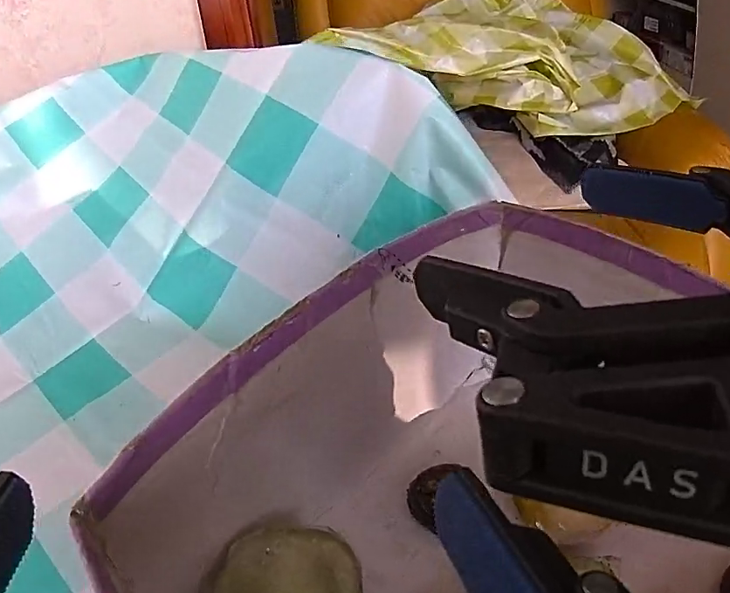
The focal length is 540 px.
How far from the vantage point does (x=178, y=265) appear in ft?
1.21

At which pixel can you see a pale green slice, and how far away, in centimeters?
(291, 588), 18.8 centimeters

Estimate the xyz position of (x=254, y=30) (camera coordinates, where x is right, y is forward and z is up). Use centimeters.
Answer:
(-12.4, 62.1, 34.3)

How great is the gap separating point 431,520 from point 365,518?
3.4 centimetres

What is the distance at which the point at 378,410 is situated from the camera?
0.26 m

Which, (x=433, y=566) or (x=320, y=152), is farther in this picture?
(x=320, y=152)

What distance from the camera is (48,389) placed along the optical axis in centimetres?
31.7

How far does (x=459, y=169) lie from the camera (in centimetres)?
31.1

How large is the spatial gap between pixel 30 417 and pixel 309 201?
0.23 meters

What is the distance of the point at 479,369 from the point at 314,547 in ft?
0.54

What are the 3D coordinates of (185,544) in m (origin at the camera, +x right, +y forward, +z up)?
(-0.065, 0.180, -0.094)

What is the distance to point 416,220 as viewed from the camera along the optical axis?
33.2 centimetres

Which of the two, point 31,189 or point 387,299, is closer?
point 387,299

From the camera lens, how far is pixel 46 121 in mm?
413

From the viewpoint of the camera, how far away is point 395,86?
12.25 inches

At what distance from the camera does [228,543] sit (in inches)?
8.01

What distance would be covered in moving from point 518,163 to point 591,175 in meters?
0.82

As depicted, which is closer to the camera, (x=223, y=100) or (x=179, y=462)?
(x=179, y=462)
